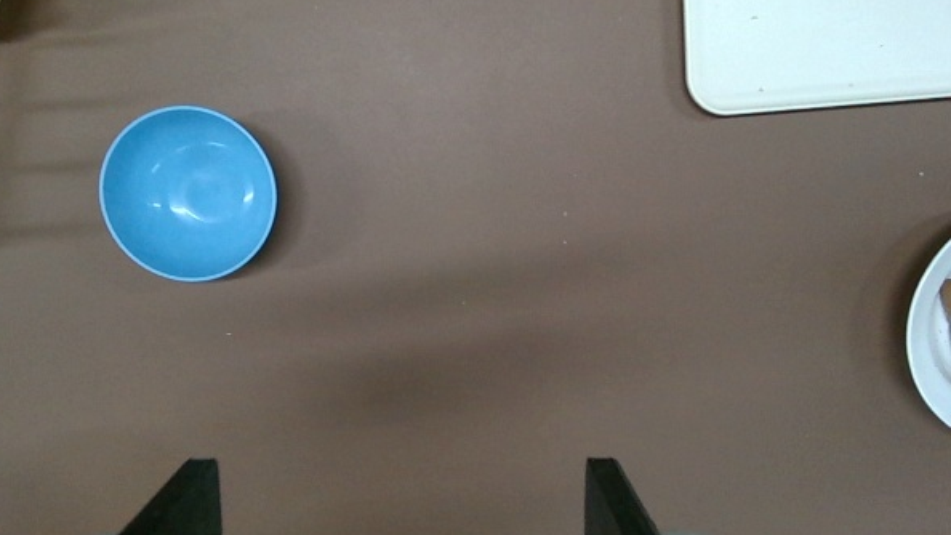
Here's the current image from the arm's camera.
Find the gripper displacement, left-right and up-down in the camera view, that aligns it with the blue bowl at [188, 181]. Report lengths in cm.
Answer: Left by 20.1 centimetres; up by 7.8 centimetres.
What's the approach distance from the fingertips to the blue bowl at [188, 181]? Report lengths in cm.
Answer: About 35.2 centimetres.
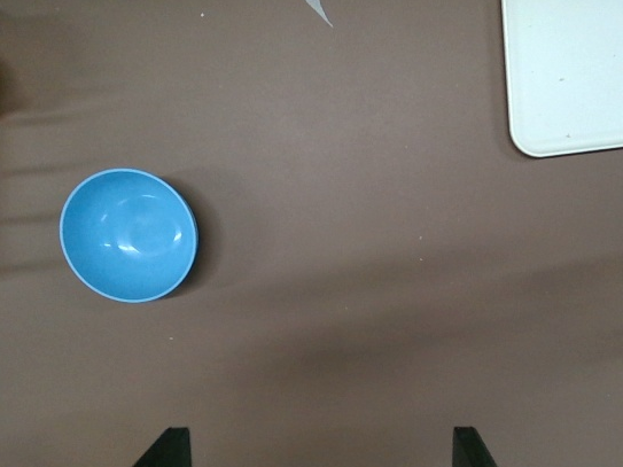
Find the gripper displacement, left-right and up-down in the camera view, that aligns it with the blue bowl at [126, 226]. Report lengths in cm.
Answer: Left by 23.2 centimetres; up by 8.0 centimetres.
What's the approach distance from the fingertips to the blue bowl at [126, 226]? Report lengths in cm.
Answer: About 32.0 centimetres.
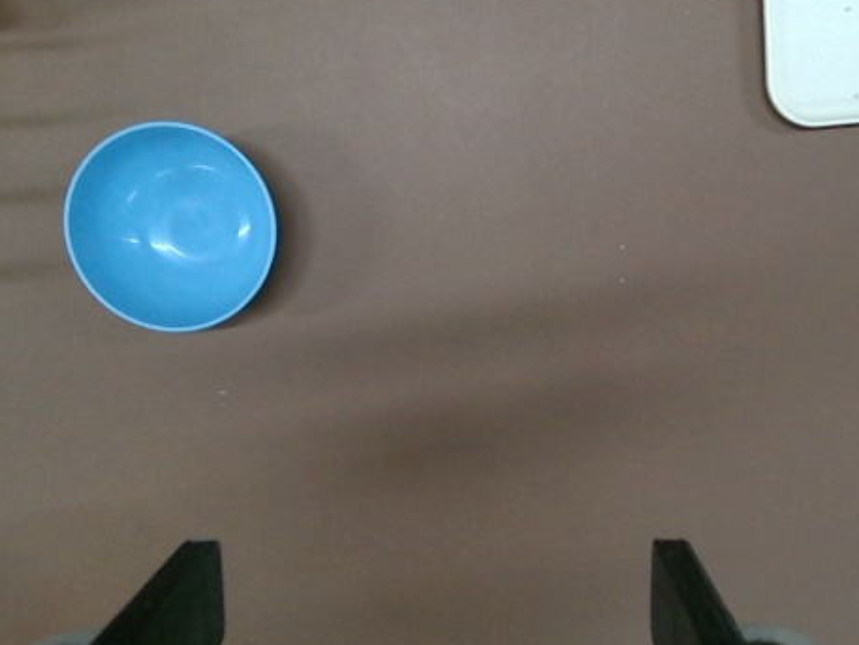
Find the gripper displacement, left-right and up-down in the camera view, that aligns it with the blue bowl at [171, 226]. Report lengths in cm.
Answer: Left by 20.7 centimetres; up by 7.0 centimetres.
What's the approach distance from the fingertips to the blue bowl at [171, 226]? Report lengths in cm.
Answer: About 34.4 centimetres.
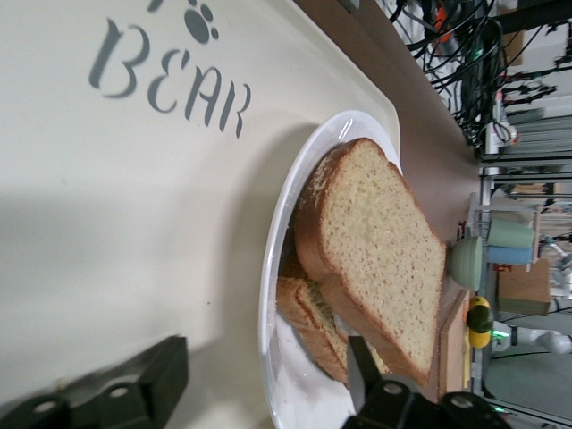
Find the gripper displacement, left-right and up-down in the camera view, that aligns it with the top slice at [366, 240]. Report lengths in cm.
Answer: Right by 5.4 centimetres; up by 4.7 centimetres.
What's the approach distance from the fingertips to the top slice at [366, 240]? Report lengths in cm.
Answer: About 3.3 centimetres.
